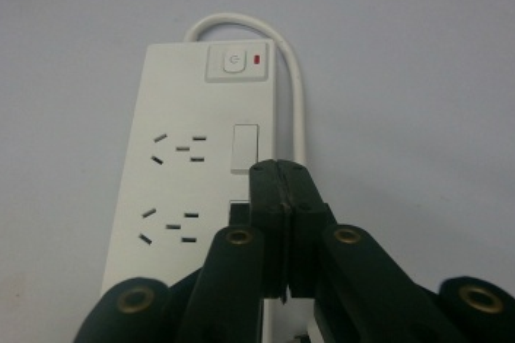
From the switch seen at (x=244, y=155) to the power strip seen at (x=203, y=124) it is 3 cm.
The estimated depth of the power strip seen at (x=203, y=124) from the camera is 18 cm.
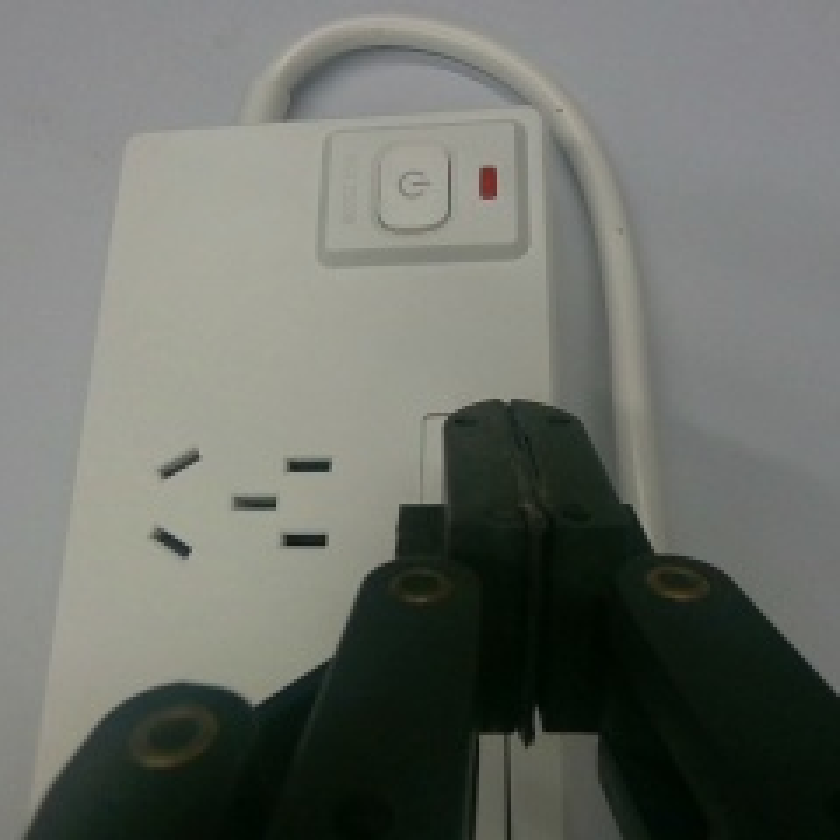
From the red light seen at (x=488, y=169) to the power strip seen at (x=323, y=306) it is 4 cm.
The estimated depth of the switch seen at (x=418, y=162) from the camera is 14 cm.
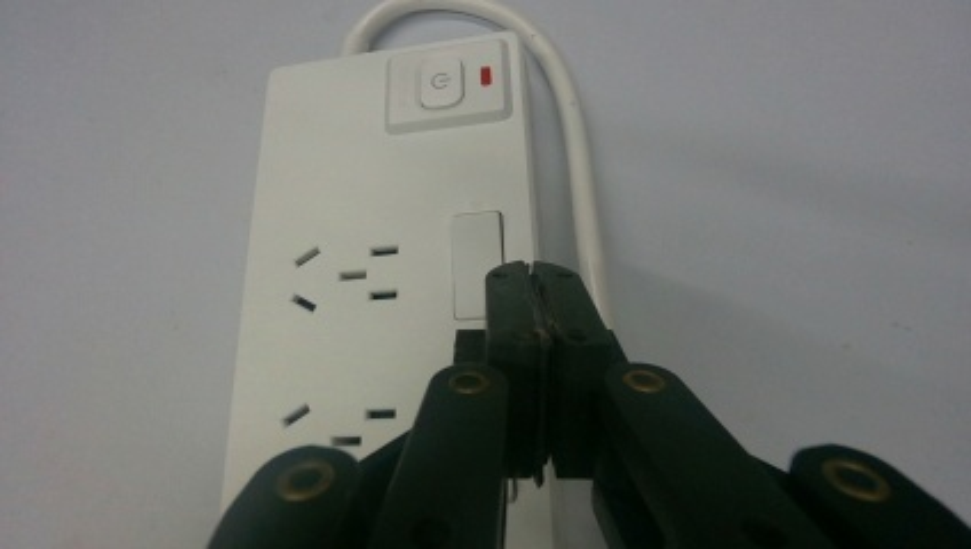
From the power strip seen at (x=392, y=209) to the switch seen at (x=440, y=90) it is 4 cm.
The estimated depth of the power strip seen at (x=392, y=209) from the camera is 14 cm.
